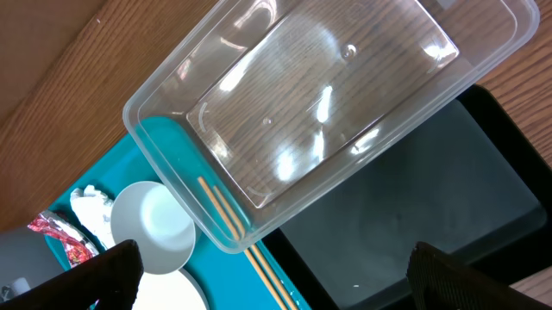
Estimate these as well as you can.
How far must the jaws travel forward to reach the level of the crinkled red snack wrapper @ (48, 224)? In cm, please. Reply in plain English.
Looking down the gripper's axis, the fingertips are behind the crinkled red snack wrapper @ (48, 224) by 24.1cm.

How much left-right adjustment before the fingers are lined up with the crinkled red snack wrapper @ (48, 224)? In cm, please. Reply in plain English.
Relative to the jaws, the side-to-side position of the crinkled red snack wrapper @ (48, 224) is 32.0cm to the left.

Horizontally speaking, is the white bowl @ (152, 220) right of the tool tip? Reply YES or NO.
NO

Forward distance along the gripper's axis, fingertips to the white bowl @ (152, 220)? In cm, please. Reply in plain English.
For the fingertips to be even with the white bowl @ (152, 220), the arm must advance 23.3cm.

